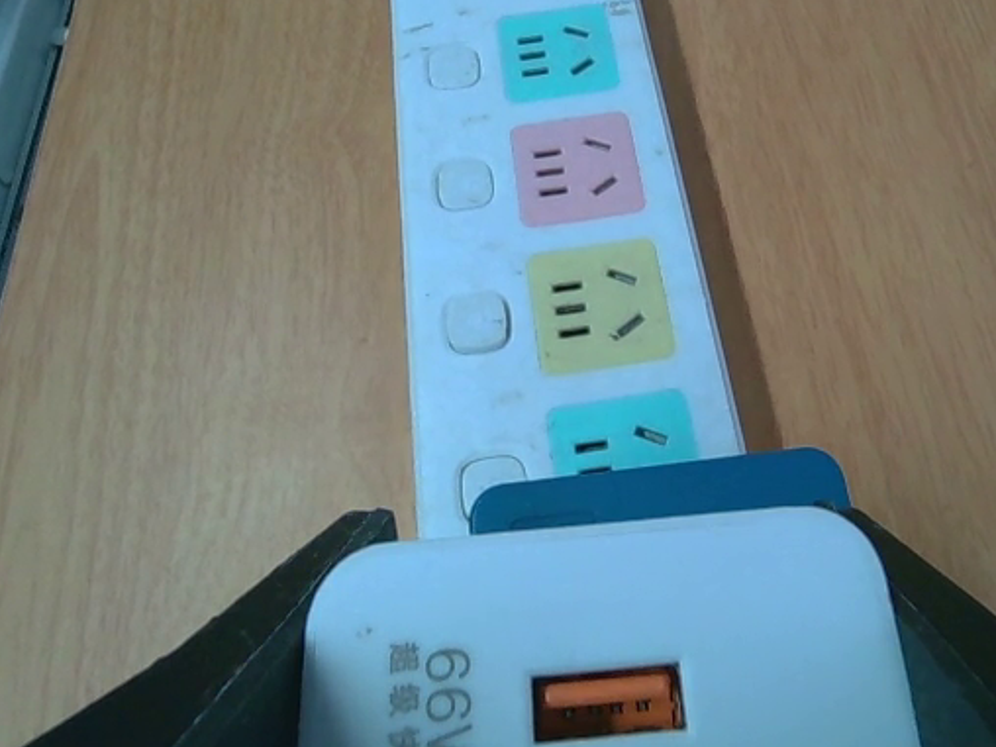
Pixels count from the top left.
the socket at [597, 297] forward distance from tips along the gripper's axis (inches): 4
